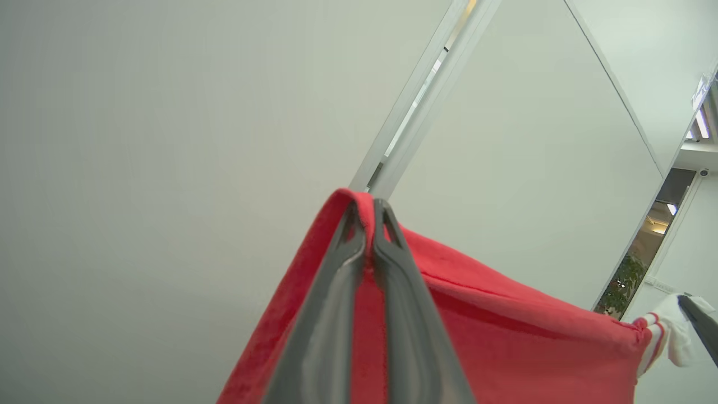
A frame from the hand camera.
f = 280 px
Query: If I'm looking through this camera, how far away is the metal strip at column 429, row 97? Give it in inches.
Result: 18.5 in.
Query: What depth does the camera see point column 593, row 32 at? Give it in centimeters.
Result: 59.2 cm.
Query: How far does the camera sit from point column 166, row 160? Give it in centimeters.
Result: 35.6 cm.
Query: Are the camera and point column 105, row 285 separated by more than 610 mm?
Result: Nope.
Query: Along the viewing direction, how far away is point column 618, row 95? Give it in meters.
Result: 0.686 m.
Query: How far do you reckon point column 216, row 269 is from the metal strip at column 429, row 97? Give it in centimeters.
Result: 43.9 cm.
